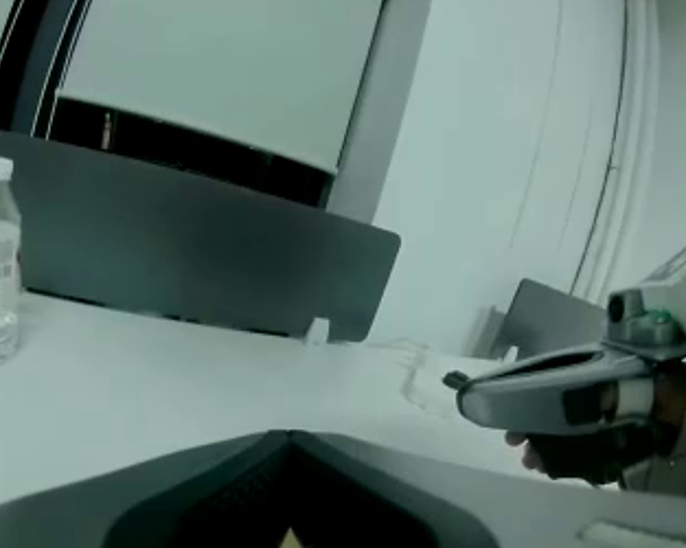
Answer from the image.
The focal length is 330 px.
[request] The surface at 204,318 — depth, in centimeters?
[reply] Estimated at 53.3 centimeters.
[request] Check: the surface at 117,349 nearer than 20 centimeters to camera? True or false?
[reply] false
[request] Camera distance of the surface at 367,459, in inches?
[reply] 3.6 inches or so.
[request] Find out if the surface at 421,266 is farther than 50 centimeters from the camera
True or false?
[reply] true
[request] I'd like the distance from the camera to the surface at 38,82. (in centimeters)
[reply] Depth: 46.4 centimeters.
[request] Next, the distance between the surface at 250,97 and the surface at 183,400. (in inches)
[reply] The distance is about 26.5 inches.
